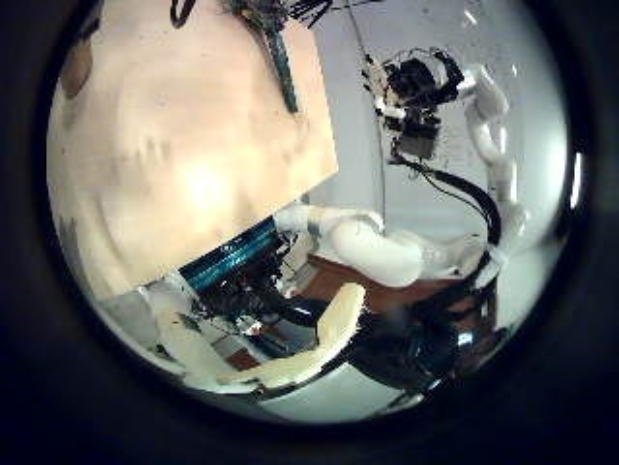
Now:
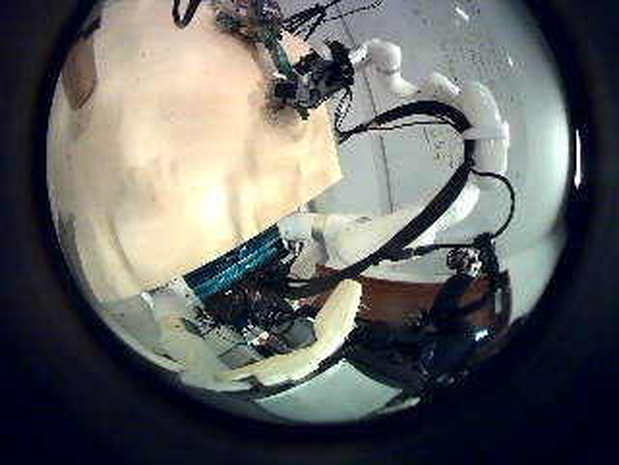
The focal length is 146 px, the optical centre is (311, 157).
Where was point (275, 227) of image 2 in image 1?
[270, 219]
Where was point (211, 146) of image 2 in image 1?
[207, 134]
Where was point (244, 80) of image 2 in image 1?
[245, 64]
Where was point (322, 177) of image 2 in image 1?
[319, 168]
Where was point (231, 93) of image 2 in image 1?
[229, 78]
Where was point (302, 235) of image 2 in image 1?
[298, 227]
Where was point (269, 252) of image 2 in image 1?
[264, 243]
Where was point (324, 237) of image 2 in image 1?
[320, 231]
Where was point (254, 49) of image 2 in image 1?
[256, 33]
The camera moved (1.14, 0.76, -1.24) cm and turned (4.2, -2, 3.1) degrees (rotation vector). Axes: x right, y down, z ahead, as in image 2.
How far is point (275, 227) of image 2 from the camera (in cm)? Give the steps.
In image 1: (270, 219)
Lens distortion: small
With the camera's turn undone = (270, 219) rotated by (-4.2, 2, -3.1) degrees = (278, 234)
Disparity in y = 234 - 227 = 7 px, too small to triangulate
Depth by eye: about 44.7 cm
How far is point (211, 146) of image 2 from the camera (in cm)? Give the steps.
In image 1: (207, 134)
Lens distortion: too large to triangulate
Depth by eye: about 29.2 cm
